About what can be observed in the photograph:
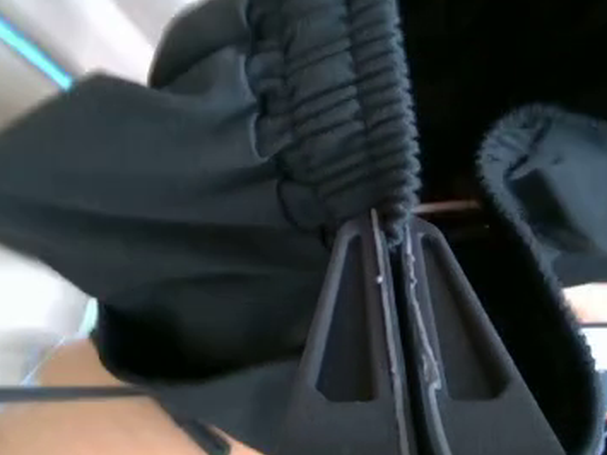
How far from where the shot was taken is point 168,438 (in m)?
1.184

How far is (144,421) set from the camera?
3.956 feet

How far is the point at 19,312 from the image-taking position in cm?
108.6

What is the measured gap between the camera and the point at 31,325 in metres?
1.136

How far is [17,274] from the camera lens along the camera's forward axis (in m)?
1.026

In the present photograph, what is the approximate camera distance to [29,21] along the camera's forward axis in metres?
0.698

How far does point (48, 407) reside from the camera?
126.2 cm

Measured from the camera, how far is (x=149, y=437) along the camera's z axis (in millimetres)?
1193

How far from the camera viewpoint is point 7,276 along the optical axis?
1.010 m
